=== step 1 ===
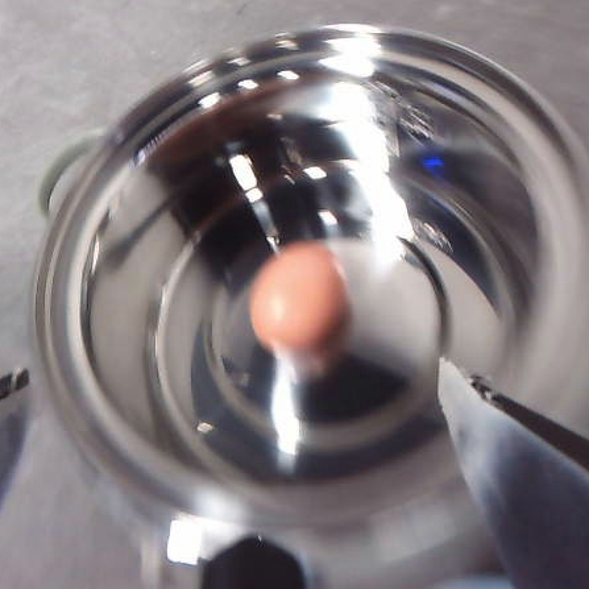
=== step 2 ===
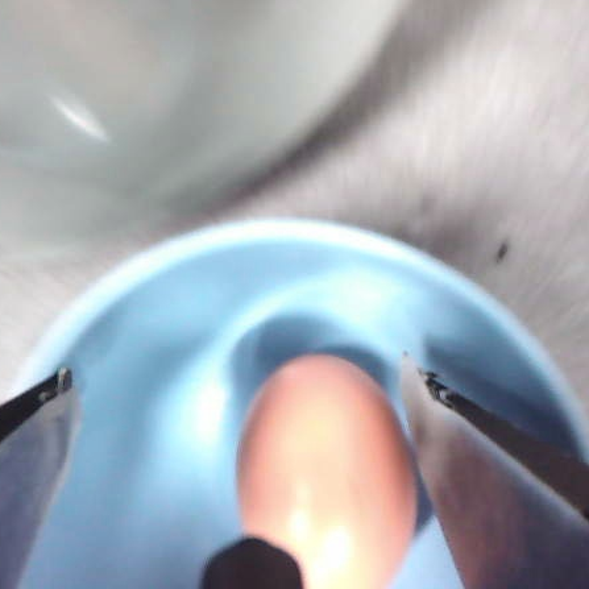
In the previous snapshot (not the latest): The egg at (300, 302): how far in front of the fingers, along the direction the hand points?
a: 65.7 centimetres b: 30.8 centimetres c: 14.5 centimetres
c: 14.5 centimetres
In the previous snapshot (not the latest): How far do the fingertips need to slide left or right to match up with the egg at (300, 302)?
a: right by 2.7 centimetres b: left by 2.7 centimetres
a: right by 2.7 centimetres
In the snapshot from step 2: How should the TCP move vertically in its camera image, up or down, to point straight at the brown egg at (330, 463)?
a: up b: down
b: down
